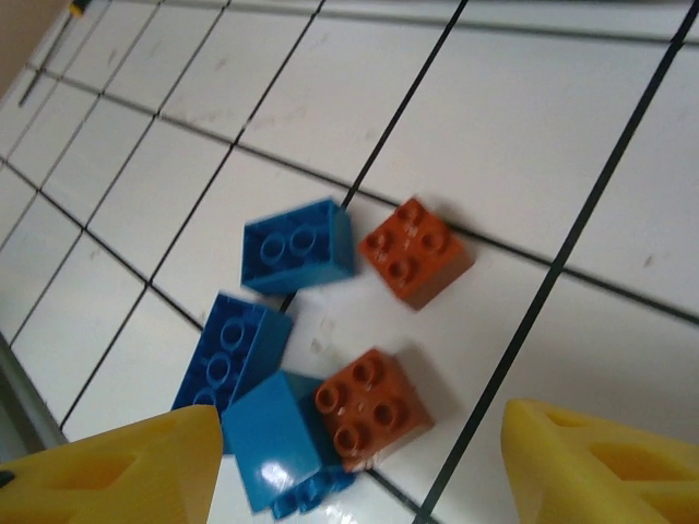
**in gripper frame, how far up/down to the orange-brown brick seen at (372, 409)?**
Down 3.6 centimetres.

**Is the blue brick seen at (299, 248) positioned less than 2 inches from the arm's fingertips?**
No.

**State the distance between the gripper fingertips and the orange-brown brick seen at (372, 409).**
Approximately 5.5 centimetres.

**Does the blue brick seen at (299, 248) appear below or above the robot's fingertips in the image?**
Above.

